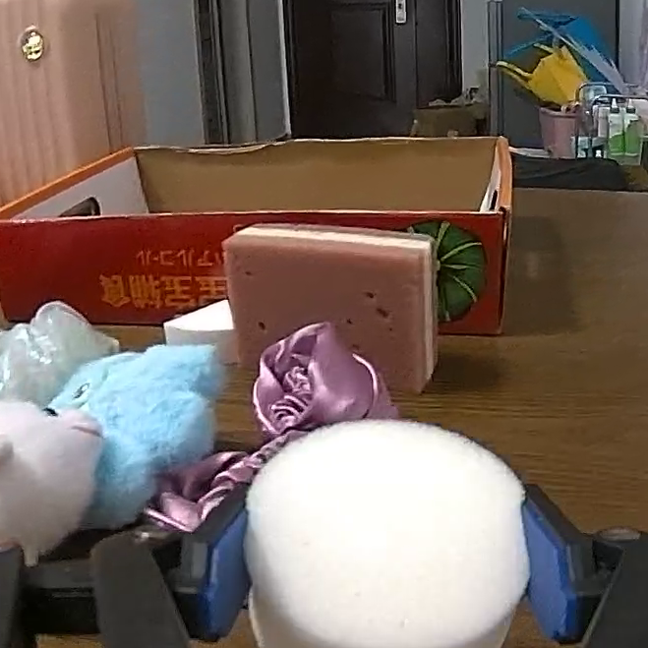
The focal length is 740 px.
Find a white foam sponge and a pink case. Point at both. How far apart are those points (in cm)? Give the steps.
White foam sponge: at (383, 544), depth ≈ 11.6 cm
Pink case: at (12, 82), depth ≈ 58.4 cm
Difference in the image plane ≈ 43.4 cm
Depth difference = 58.4 - 11.6 = 46.8 cm
Straight-line distance = sqrt(difference in the image plane^2 + depth difference^2) = sqrt(43.4^2 + 46.8^2) = 63.8 cm
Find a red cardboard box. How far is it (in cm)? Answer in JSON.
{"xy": [127, 237], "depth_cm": 40.2}
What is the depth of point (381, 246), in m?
0.326
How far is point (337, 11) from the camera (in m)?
4.594
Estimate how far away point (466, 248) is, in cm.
37.9
